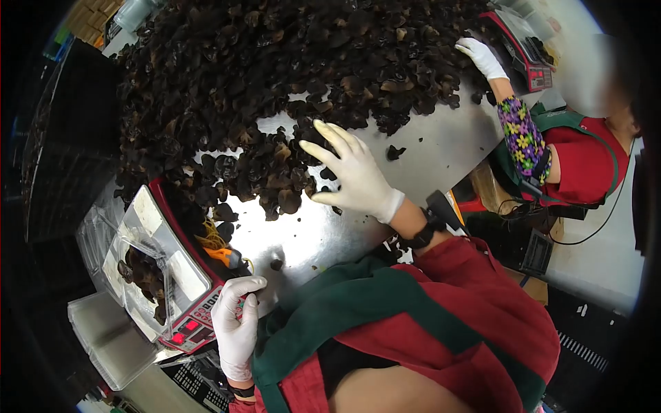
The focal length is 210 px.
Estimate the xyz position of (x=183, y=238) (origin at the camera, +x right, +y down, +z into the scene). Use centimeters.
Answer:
(-24.3, 6.1, 29.4)

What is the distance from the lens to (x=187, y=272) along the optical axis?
0.899 ft

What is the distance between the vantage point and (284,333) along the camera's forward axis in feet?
0.725

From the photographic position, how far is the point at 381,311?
0.198 meters

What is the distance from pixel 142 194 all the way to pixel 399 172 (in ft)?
1.590

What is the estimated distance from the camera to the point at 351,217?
15.45 inches

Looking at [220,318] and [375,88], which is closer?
[220,318]

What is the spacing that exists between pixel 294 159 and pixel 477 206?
95.6cm

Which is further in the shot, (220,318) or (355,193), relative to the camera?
(355,193)

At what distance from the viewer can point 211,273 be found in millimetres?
298

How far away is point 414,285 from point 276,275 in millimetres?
273

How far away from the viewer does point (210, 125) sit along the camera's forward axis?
324mm

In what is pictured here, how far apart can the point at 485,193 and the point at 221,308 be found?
964 mm

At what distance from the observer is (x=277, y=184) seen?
35.6cm

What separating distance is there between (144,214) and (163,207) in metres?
0.041

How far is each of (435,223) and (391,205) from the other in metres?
0.077

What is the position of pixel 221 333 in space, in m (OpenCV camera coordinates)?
(-0.137, 0.169, 0.210)

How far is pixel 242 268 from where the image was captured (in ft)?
1.244

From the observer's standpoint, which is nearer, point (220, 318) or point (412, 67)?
point (220, 318)

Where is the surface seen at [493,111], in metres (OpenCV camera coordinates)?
(0.458, -0.249, 0.407)

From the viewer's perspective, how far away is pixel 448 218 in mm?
298
